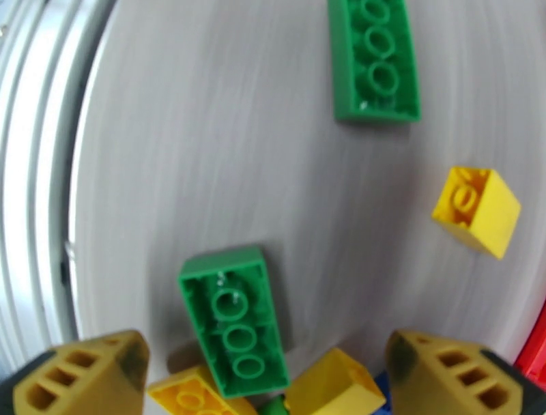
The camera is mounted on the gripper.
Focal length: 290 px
<question>A curtain is lowered over the photo from its top edge. Which of the green lego at (224, 287) or the yellow brick at (476, 208) gets covered first?</question>
<answer>the yellow brick</answer>
<question>Which piece, left or right, would the yellow brick at (476, 208) land in if the picture were sliced top to bottom at a point between the yellow brick at (476, 208) and the green lego at (224, 287)?</question>
<answer>right</answer>
<question>If this photo were printed on clear film and viewed from the front, would the yellow brick at (476, 208) be on the left or right of the green lego at (224, 287)?</question>
<answer>right</answer>
<question>If the items were listed from top to bottom as they appear in the image, would the yellow brick at (476, 208) come before the green lego at (224, 287)?</question>
<answer>yes</answer>
